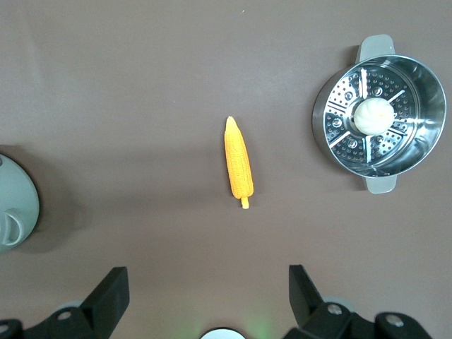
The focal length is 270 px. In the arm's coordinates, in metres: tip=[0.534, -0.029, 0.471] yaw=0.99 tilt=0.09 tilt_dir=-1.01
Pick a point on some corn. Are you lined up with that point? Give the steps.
Corn: pixel (239, 165)
Where the gripper would land: (228, 157)
Error right in the image ≈ 0.024 m
Error up in the image ≈ -0.017 m
Image right, in the arm's axes = (cos(yaw), sin(yaw)) = (cos(0.99), sin(0.99)) = (0.549, 0.836)
Image up, in the arm's axes = (-sin(yaw), cos(yaw)) = (-0.836, 0.549)
Move = error right · image right + error up · image up = 0.024 · (0.549, 0.836) + (-0.017) · (-0.836, 0.549) = (0.027, 0.011) m
Goal = tip + move = (0.534, -0.029) + (0.027, 0.011) = (0.561, -0.018) m
Distance to move = √(0.027² + 0.011²) = 0.029 m
Lined up (within 0.02 m)? 0.029 ≥ 0.02, so no
